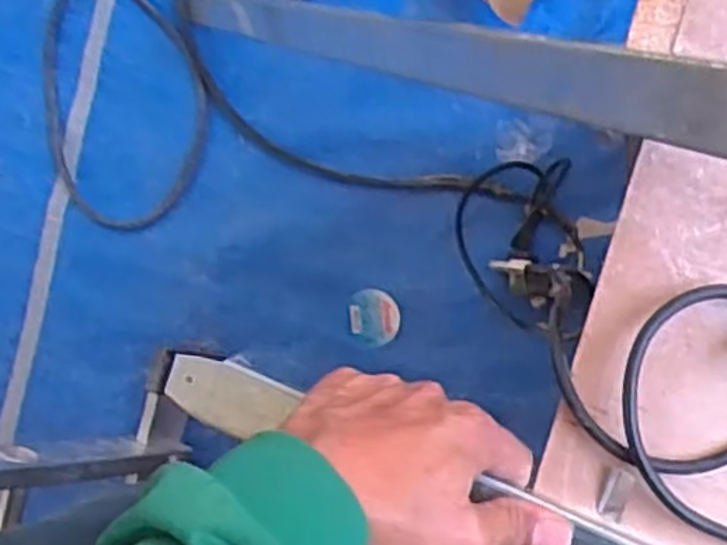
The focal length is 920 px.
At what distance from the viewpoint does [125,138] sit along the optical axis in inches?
45.38

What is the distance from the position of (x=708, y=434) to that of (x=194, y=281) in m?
0.822

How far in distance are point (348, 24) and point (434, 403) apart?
15.03 inches

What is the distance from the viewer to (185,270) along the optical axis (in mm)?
1154

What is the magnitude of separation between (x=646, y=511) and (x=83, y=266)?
909 millimetres

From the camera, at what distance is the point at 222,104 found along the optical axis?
3.672 feet

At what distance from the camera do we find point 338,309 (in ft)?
3.646

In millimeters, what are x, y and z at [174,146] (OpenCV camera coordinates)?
(-223, -146, 1142)

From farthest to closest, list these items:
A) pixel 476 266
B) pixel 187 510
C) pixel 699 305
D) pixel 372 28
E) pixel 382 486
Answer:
pixel 476 266 > pixel 372 28 > pixel 699 305 > pixel 382 486 > pixel 187 510

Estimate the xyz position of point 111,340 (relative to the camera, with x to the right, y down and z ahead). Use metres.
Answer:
(-0.317, 0.090, 1.191)

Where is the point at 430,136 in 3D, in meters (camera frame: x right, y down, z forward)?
(0.078, -0.151, 1.061)

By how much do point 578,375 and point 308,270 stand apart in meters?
0.706

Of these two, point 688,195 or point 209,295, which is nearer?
point 688,195

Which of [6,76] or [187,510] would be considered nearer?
[187,510]

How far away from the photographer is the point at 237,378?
0.481m

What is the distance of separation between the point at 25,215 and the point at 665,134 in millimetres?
986

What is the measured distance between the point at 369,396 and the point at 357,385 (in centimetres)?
1.5

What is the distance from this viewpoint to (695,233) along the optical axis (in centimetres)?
42.5

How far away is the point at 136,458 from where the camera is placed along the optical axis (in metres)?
1.065

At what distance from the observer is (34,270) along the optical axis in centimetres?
120.2

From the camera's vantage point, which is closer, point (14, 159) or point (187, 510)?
point (187, 510)

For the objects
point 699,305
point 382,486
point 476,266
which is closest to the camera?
point 382,486

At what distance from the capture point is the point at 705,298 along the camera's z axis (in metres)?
0.410
